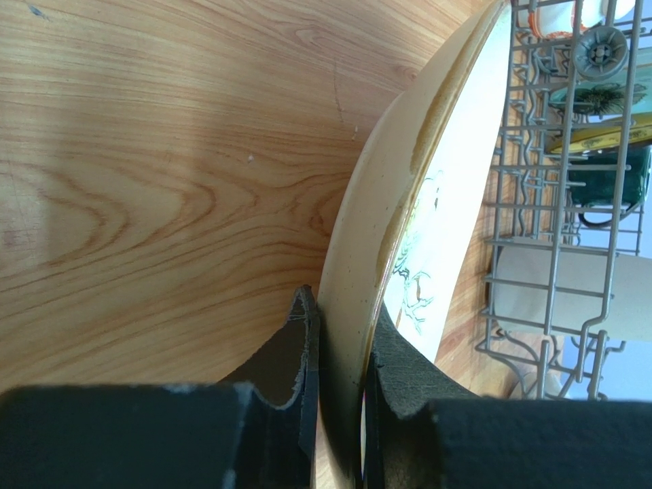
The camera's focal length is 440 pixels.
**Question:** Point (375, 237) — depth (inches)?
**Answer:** I'd say 3.9 inches.

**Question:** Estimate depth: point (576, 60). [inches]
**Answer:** Roughly 11.1 inches.

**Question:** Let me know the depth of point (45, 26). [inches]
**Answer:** 4.0 inches or so.

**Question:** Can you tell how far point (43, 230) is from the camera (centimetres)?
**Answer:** Roughly 10.6 centimetres from the viewpoint.

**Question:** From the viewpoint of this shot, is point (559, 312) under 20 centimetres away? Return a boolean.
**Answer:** false

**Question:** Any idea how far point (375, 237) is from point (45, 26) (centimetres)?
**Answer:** The distance is about 8.8 centimetres.

